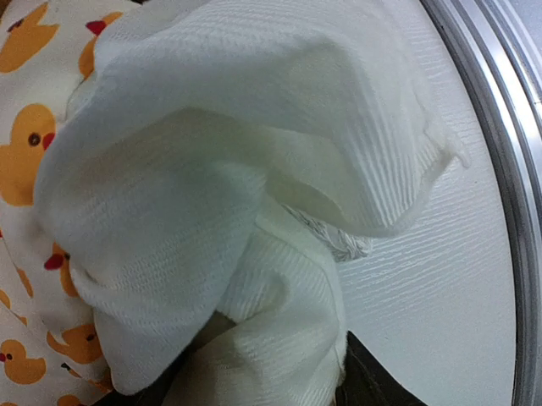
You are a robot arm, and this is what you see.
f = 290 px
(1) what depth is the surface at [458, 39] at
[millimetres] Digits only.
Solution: 160
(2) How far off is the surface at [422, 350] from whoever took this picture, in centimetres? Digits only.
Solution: 15.2
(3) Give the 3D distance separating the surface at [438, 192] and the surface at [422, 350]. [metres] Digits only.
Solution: 0.105
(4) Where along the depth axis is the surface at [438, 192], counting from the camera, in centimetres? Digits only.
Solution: 16.0
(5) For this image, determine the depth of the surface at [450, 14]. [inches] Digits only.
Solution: 6.3
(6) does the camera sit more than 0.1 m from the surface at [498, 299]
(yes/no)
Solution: Yes
